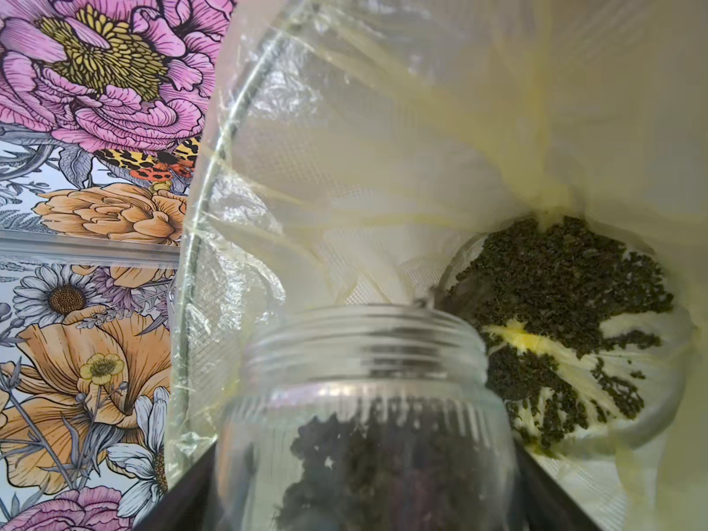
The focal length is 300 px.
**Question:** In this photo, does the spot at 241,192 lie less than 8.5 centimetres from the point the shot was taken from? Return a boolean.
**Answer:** False

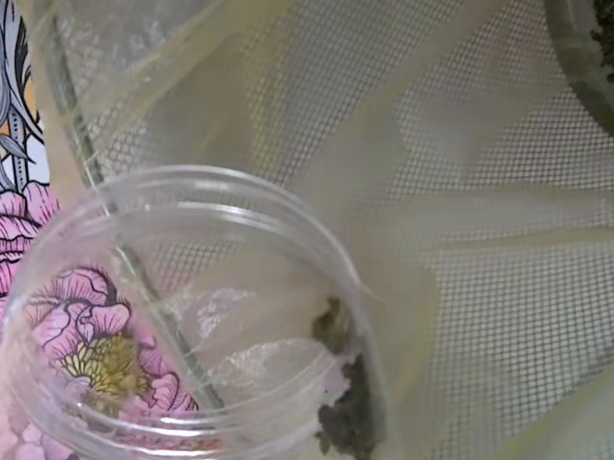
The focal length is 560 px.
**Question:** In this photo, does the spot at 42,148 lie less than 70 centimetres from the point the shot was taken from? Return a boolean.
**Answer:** True

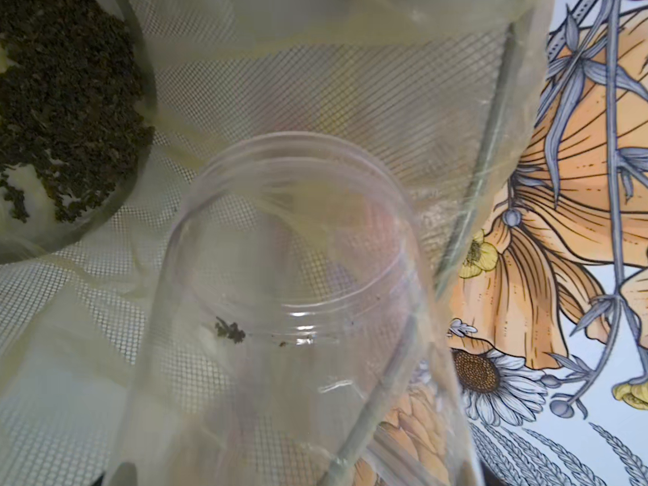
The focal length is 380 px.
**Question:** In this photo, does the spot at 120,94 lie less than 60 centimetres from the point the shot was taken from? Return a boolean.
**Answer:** True

